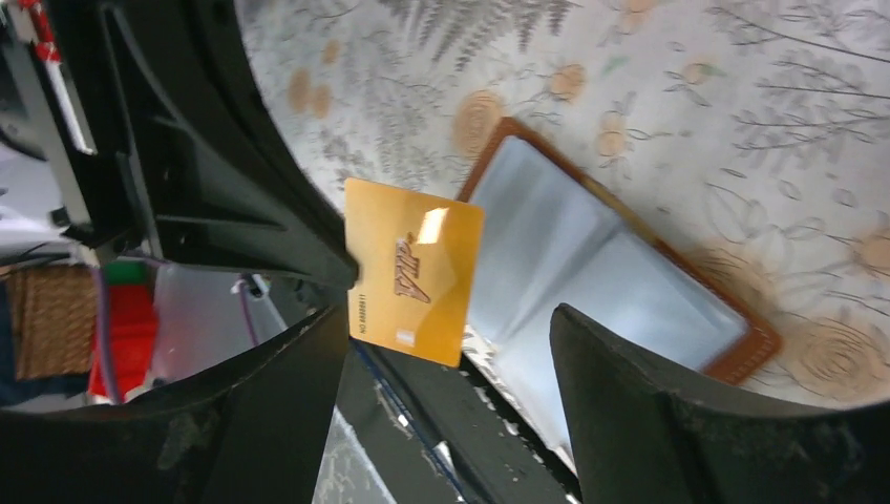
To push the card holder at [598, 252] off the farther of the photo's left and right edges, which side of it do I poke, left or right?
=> right
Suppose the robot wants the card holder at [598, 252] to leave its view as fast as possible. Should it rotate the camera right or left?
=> left
